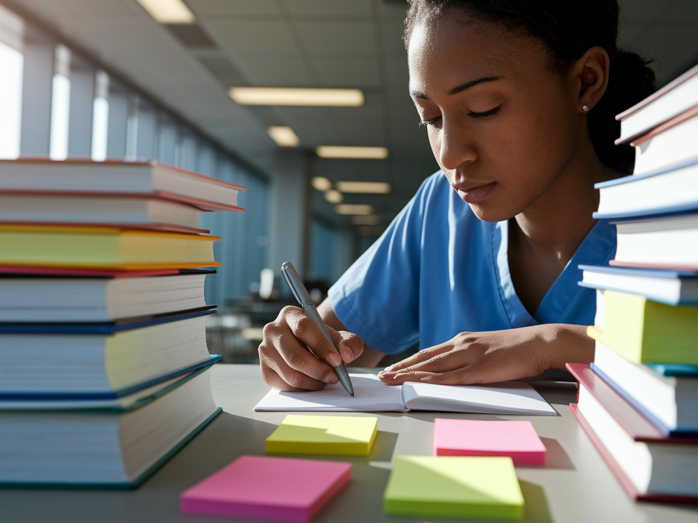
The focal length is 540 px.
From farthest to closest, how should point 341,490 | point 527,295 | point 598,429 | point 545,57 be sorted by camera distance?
point 527,295, point 545,57, point 598,429, point 341,490

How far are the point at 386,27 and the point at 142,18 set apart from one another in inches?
71.0

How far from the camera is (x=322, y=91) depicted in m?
5.52

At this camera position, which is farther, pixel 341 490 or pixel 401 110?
pixel 401 110

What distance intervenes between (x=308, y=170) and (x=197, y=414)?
8.71 metres

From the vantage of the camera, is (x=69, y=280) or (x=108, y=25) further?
(x=108, y=25)

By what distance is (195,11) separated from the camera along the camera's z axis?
3.81 meters

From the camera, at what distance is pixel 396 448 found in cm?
50

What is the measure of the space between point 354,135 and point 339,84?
84.8 inches

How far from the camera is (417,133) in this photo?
703 cm

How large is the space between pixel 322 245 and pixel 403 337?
1922cm

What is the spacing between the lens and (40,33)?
4.14 m

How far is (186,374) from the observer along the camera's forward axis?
532 mm

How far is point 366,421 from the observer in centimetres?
54

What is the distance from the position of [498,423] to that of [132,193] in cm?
41

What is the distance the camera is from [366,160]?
9088 millimetres

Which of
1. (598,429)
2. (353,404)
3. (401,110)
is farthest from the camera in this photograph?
(401,110)

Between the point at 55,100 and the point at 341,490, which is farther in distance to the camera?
the point at 55,100

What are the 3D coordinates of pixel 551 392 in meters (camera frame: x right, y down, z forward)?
(0.28, 0.18, 0.74)

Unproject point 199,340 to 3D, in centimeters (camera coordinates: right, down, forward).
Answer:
(-17, 9, 60)

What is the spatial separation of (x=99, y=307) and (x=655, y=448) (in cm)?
41

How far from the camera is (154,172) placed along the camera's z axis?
43 centimetres

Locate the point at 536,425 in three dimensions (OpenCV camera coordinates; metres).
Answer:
(0.20, 0.17, 0.57)
